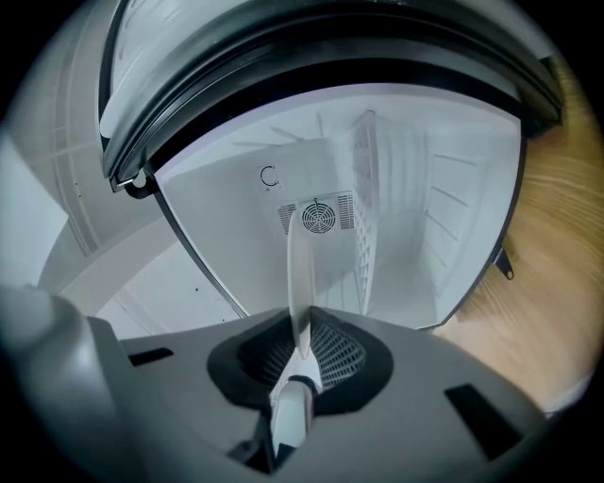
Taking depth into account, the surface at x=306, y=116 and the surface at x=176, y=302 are 2848 mm apart.
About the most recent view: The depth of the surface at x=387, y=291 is 308 mm.
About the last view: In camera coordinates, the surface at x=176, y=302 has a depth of 1753 mm.
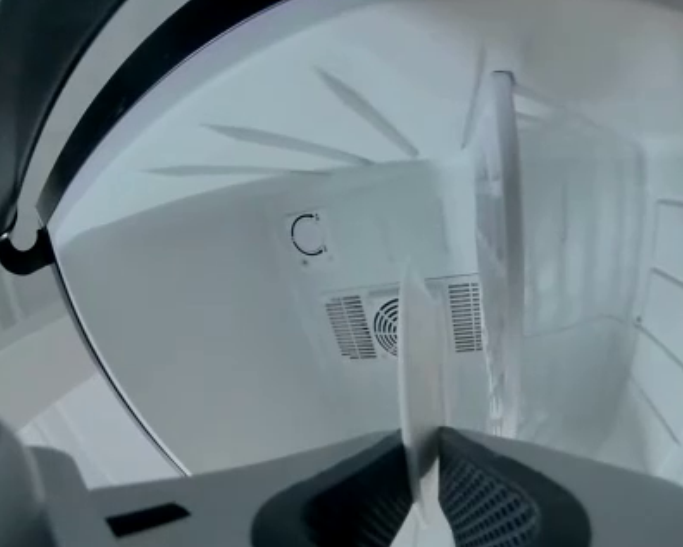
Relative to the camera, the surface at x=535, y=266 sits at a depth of 205 mm.
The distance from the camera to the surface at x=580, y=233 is 177 mm.
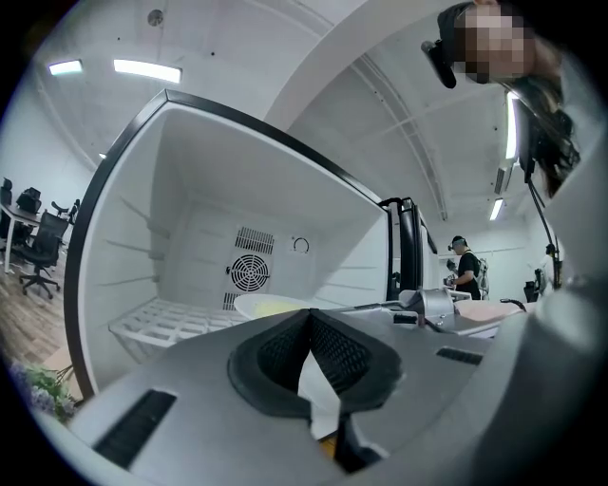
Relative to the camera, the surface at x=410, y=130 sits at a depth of 1578 mm.
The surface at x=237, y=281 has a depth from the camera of 279 mm.
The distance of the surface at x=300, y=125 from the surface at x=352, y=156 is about 1108 mm.
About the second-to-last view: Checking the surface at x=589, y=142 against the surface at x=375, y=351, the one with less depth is the surface at x=589, y=142.
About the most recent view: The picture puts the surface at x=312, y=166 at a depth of 168 mm.
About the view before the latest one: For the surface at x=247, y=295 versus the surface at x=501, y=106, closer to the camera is the surface at x=501, y=106.
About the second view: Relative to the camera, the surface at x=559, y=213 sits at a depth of 182 mm.
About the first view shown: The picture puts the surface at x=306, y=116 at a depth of 93 mm.
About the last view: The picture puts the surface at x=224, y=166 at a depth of 169 mm.
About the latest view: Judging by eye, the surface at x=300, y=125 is 2005 mm from the camera.
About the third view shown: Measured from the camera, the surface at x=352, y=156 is 2420 mm away.
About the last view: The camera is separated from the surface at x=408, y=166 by 2279 mm.
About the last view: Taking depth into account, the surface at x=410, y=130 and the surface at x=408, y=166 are 839 mm apart.
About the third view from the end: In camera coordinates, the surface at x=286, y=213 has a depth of 347 mm.
